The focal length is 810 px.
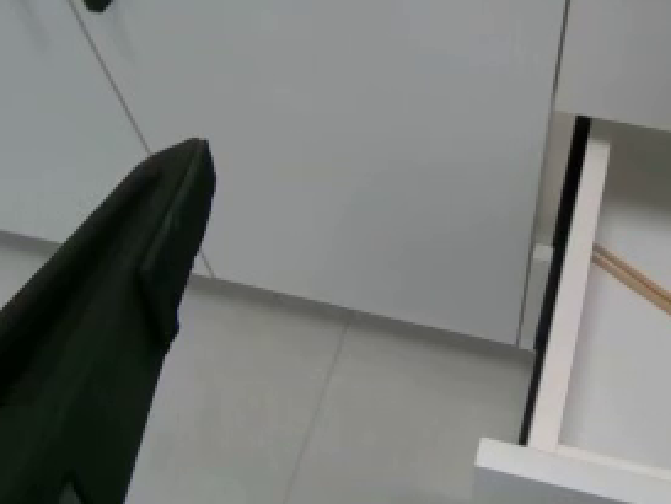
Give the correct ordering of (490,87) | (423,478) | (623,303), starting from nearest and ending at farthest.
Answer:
1. (490,87)
2. (623,303)
3. (423,478)

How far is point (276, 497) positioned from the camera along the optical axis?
1.036m

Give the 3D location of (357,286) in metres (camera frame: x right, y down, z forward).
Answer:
(0.030, 0.038, 0.935)

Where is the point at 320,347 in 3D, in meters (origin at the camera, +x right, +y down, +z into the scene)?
(-0.014, 0.129, 1.124)

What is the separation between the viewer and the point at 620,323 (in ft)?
2.235

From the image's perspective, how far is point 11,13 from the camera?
2.407ft

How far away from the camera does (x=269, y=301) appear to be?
117.1cm

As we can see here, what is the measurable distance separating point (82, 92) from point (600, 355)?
538 millimetres

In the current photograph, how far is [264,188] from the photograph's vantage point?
82.3 centimetres

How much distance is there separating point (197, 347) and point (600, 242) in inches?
24.57

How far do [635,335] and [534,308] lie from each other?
17.5 cm

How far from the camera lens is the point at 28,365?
0.307 feet

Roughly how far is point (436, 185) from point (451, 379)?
431 mm

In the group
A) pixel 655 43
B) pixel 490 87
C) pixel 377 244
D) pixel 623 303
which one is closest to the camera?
pixel 655 43

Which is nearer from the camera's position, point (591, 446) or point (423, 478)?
point (591, 446)

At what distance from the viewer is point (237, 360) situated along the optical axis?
113.5cm

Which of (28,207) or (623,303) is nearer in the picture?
(623,303)

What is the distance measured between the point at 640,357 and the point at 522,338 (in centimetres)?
24.6

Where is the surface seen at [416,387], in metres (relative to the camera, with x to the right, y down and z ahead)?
(0.112, 0.179, 1.076)

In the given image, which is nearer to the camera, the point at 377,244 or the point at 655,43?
the point at 655,43

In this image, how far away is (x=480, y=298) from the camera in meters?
0.861

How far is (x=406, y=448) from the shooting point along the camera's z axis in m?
1.038

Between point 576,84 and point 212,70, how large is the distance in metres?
0.311
